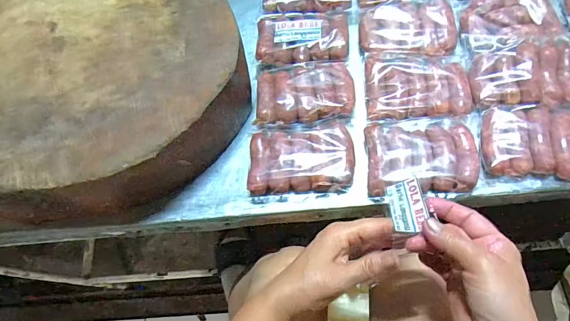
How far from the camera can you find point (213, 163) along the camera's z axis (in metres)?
0.496

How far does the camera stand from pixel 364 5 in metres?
0.552

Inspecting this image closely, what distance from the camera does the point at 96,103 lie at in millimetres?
444

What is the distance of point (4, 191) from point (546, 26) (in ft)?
2.202

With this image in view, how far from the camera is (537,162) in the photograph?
404 mm

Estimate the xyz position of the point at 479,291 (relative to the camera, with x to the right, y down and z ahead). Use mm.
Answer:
(153, 103, 270)

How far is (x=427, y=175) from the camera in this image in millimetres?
420

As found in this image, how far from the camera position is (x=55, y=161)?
0.415 m

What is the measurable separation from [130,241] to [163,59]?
35.57 inches

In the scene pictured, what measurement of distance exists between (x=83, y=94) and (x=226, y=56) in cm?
17.0

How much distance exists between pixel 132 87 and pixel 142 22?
10.0cm

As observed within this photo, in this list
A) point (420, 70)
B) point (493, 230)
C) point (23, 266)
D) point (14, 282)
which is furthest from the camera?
point (14, 282)

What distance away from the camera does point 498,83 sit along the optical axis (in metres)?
0.449

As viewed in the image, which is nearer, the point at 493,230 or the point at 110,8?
the point at 493,230

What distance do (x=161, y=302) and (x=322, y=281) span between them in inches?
37.97

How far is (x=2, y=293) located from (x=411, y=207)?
1233 mm

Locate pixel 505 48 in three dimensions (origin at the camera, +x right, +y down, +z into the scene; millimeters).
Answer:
(284, -143, 459)

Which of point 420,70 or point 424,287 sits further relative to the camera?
point 420,70

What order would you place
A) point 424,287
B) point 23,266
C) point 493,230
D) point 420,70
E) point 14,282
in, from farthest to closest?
point 14,282, point 23,266, point 420,70, point 424,287, point 493,230

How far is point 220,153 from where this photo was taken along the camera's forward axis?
498 mm

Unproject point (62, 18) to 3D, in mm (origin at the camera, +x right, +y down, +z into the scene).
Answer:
(-281, -179, 508)

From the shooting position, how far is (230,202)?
470mm

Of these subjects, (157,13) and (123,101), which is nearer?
(123,101)
